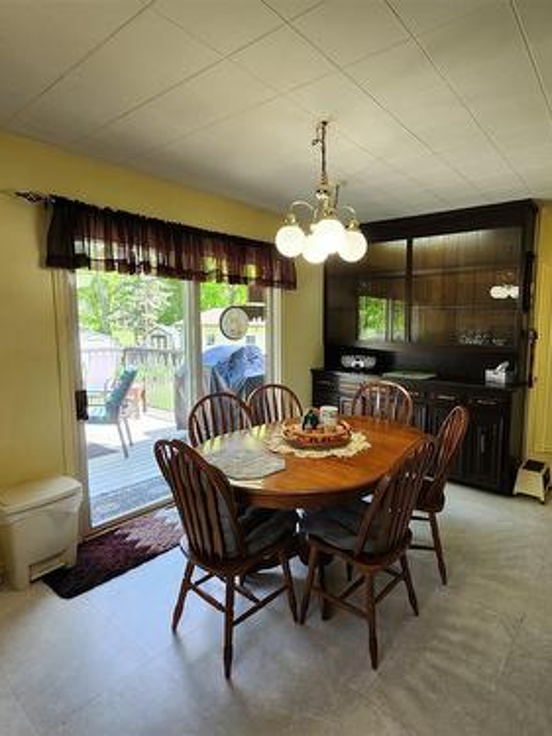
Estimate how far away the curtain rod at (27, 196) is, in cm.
229.8
